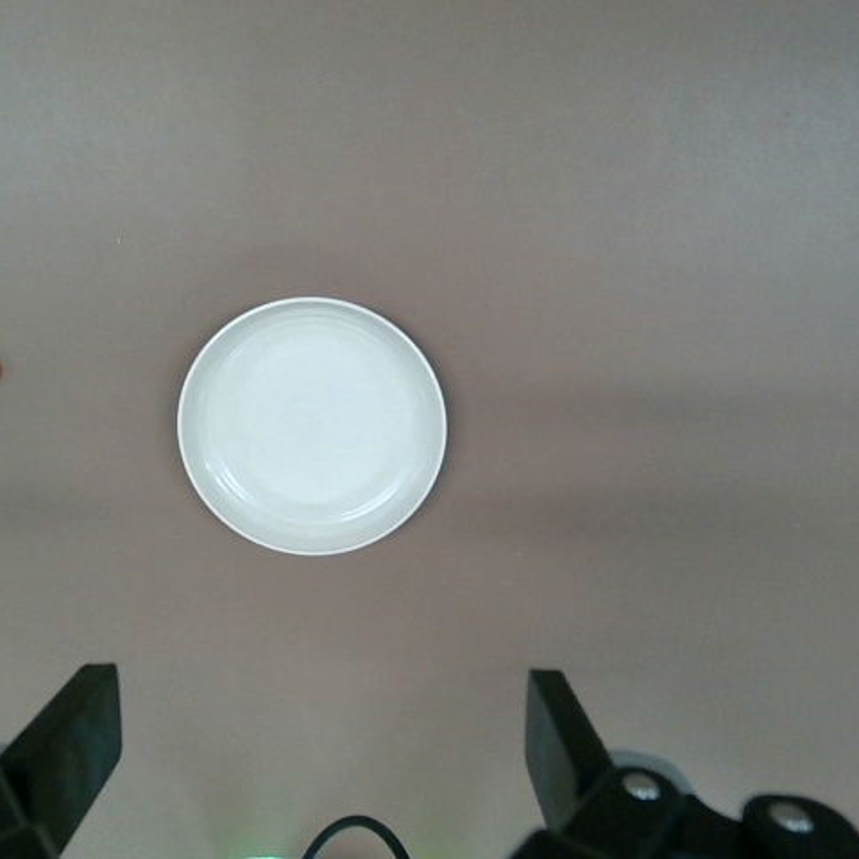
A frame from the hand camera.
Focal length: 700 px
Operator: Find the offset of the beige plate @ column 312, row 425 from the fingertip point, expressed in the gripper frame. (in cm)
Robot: Your fingertips get to the beige plate if you move the hand 3.4 cm left, 2.2 cm up and 37.5 cm forward.
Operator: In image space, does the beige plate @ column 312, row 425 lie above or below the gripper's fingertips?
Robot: In the picture, the beige plate @ column 312, row 425 is above the gripper's fingertips.
